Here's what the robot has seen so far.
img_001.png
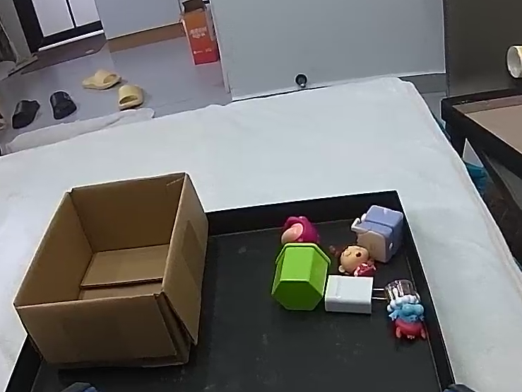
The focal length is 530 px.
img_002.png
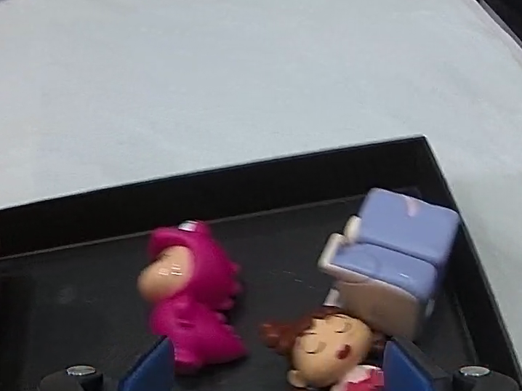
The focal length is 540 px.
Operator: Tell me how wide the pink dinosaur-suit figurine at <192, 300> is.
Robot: ~38 millimetres
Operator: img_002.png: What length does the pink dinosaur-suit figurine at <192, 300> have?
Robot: ~58 millimetres
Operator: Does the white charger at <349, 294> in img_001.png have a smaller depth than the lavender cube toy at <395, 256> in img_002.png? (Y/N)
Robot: N
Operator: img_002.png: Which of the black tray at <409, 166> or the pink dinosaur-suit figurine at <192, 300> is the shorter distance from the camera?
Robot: the pink dinosaur-suit figurine
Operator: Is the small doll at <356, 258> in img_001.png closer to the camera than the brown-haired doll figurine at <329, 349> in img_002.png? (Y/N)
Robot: N
